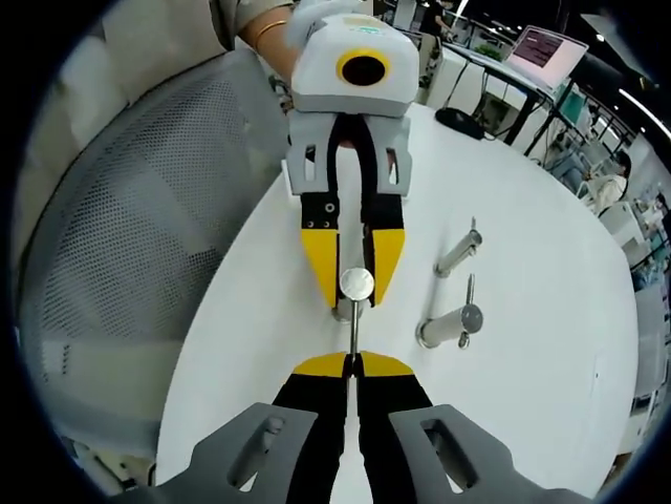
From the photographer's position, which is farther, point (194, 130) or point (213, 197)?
point (213, 197)

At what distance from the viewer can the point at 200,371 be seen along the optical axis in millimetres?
139

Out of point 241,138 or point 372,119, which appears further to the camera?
point 241,138

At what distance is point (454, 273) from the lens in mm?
206

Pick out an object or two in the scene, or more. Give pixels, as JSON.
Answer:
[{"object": "cotter pin", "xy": [354, 327]}]

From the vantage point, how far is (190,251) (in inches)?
7.79

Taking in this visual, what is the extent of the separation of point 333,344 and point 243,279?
9.6 centimetres

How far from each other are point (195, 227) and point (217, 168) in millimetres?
67

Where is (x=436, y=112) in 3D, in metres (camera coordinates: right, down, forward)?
(0.179, -0.286, 0.353)

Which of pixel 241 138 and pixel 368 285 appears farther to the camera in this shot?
pixel 241 138

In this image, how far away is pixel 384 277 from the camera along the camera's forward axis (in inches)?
5.10

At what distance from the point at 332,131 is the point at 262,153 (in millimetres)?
153

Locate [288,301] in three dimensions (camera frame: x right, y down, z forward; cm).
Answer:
(-4.8, 3.8, 17.7)

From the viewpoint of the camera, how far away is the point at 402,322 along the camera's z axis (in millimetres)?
179

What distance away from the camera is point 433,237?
223mm

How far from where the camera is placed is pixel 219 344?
153 mm

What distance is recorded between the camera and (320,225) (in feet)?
0.398

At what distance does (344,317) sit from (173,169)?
0.689 feet
